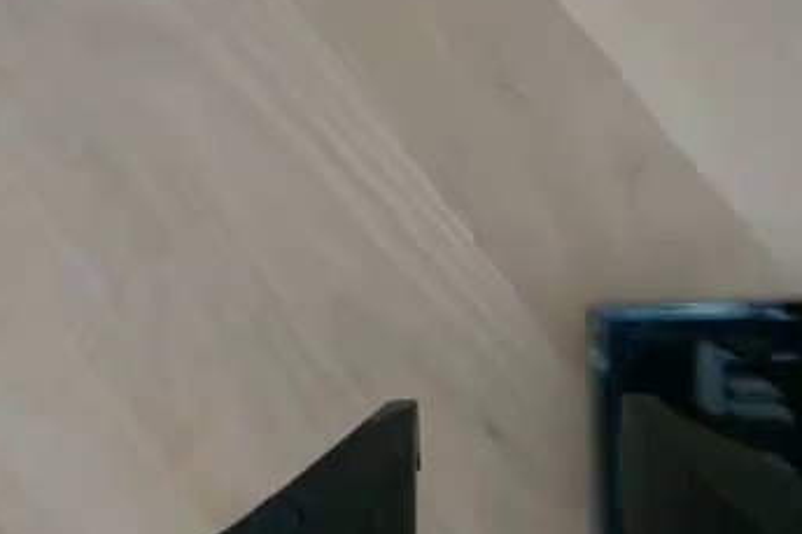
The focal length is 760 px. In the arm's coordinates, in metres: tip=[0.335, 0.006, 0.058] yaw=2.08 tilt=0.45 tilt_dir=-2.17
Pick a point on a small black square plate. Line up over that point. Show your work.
Small black square plate: at (786, 374)
Where the gripper would land: (543, 389)
Gap right in the picture: about 0.049 m
Gap up in the picture: about 0.004 m
Picture right, in the arm's axes = (cos(yaw), sin(yaw)) = (cos(2.08), sin(2.08)) = (-0.487, 0.873)
Picture up, in the arm's axes = (-sin(yaw), cos(yaw)) = (-0.873, -0.487)
Move = gap right * picture right + gap up * picture up = 0.049 * (-0.487, 0.873) + 0.004 * (-0.873, -0.487) = (-0.027, 0.041) m
Goal = tip + move = (0.335, 0.006) + (-0.027, 0.041) = (0.308, 0.047) m
Length of the move = sqrt((-0.027)^2 + 0.041^2) = 0.049 m
Lined up to begin with (within 0.02 m)? 0.049 >= 0.02, so no
